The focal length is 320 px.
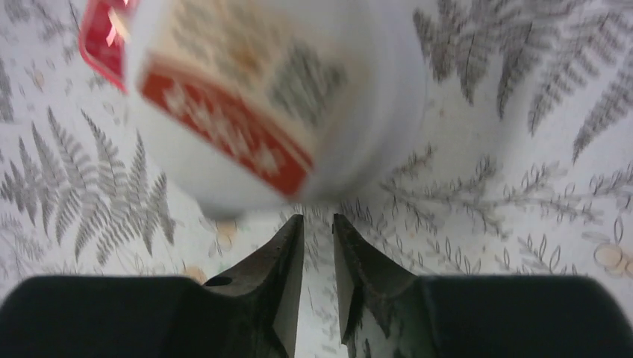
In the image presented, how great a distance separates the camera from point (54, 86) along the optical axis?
0.654ft

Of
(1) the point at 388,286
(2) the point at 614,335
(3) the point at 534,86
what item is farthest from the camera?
(3) the point at 534,86

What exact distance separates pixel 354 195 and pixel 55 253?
21.9 cm

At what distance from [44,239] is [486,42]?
0.964 feet

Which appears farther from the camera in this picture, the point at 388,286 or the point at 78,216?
the point at 78,216

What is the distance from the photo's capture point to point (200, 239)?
0.598ft

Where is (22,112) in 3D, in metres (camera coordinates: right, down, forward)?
(-0.197, -0.047, 0.212)

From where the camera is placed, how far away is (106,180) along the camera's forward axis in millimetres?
198

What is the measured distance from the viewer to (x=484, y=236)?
0.14 metres

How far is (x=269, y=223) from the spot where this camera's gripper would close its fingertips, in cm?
3.0

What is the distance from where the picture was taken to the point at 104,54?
0.16 m

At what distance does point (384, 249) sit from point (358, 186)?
0.105ft

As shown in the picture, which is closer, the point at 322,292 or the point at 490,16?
the point at 490,16

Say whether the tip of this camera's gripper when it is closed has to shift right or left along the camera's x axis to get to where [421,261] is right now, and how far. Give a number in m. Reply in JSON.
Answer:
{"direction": "right", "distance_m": 0.047}

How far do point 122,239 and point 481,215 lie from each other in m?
0.20

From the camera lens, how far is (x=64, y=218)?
0.21 meters

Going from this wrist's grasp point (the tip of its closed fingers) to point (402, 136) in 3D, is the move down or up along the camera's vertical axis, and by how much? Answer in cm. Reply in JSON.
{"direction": "up", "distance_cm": 3.8}

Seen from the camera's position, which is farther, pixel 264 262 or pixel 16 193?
pixel 16 193

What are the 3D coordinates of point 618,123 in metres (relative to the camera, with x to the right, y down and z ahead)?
(0.108, -0.021, 0.115)

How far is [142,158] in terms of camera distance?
186 mm

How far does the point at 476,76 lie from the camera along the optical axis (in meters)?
0.13

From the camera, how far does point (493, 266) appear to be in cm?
13.6

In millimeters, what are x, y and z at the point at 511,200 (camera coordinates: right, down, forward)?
(78, 7, 130)

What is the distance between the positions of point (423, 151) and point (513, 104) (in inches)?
1.49

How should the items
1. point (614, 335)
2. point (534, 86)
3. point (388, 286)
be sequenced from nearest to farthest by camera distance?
point (614, 335), point (388, 286), point (534, 86)

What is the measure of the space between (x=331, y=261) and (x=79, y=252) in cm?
17.8

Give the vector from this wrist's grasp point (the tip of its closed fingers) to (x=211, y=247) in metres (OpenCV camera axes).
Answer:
(-0.060, 0.018, 0.031)
